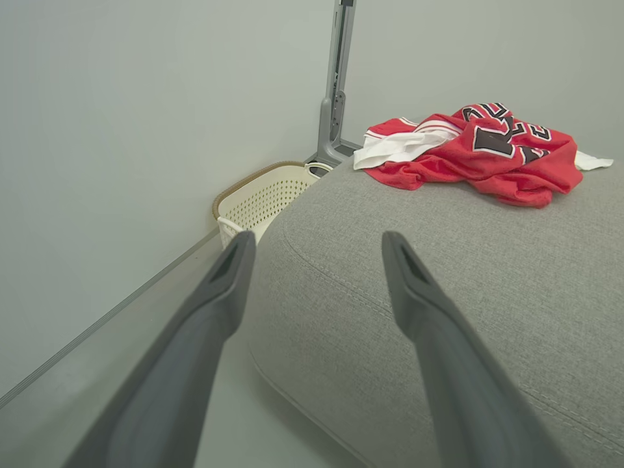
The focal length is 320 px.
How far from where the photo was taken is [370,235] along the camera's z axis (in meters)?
0.313

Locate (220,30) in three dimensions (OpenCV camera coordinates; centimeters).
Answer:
(-15.2, -33.7, 50.5)

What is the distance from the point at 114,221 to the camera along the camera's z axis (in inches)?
18.64

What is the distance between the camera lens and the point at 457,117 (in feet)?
1.306

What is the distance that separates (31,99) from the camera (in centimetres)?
32.4

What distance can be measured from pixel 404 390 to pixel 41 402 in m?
0.504

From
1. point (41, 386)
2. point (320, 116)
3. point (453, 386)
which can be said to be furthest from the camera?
point (320, 116)

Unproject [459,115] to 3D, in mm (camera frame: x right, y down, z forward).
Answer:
(196, -158, 416)

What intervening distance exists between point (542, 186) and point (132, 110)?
0.518m

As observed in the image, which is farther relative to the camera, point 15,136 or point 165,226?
point 165,226

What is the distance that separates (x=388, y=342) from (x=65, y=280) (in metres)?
0.450

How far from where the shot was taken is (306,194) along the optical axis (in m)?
0.388

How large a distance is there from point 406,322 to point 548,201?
1.117 feet

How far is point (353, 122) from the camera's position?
105.3 centimetres

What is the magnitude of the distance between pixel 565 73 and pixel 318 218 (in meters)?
0.742

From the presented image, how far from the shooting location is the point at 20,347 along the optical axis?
41.8 centimetres

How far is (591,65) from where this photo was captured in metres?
0.650

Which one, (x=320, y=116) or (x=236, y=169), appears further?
(x=320, y=116)

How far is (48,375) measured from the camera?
0.464 m

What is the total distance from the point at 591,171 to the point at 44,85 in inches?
26.62

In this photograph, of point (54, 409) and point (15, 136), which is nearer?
point (15, 136)

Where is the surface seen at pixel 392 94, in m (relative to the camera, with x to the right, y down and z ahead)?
(0.238, -0.415, 0.931)

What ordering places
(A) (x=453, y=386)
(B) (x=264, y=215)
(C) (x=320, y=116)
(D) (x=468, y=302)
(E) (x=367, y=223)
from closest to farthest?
1. (A) (x=453, y=386)
2. (D) (x=468, y=302)
3. (E) (x=367, y=223)
4. (B) (x=264, y=215)
5. (C) (x=320, y=116)
